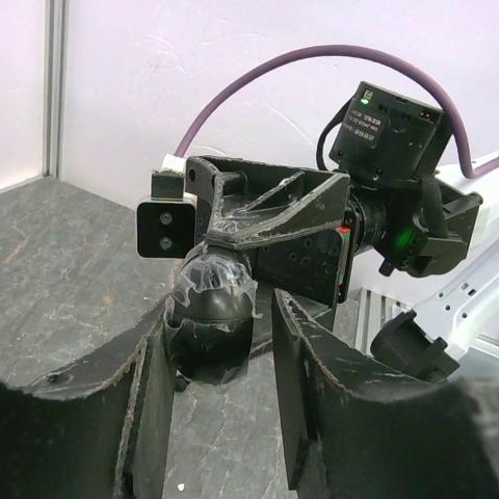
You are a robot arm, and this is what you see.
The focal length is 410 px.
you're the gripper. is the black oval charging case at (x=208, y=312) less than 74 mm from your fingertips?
yes

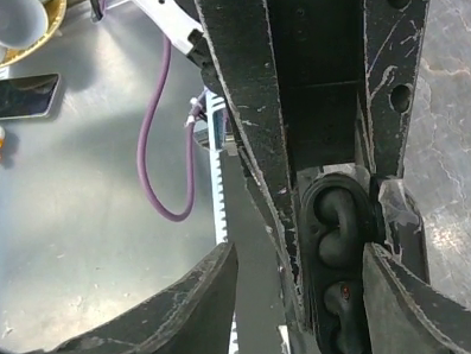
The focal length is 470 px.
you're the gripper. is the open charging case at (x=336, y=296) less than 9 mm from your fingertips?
no

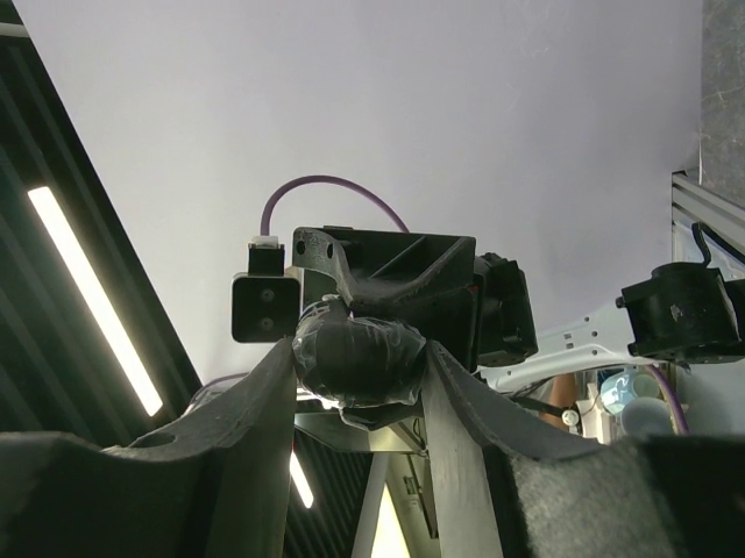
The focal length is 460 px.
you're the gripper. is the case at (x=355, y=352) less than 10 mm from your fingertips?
no

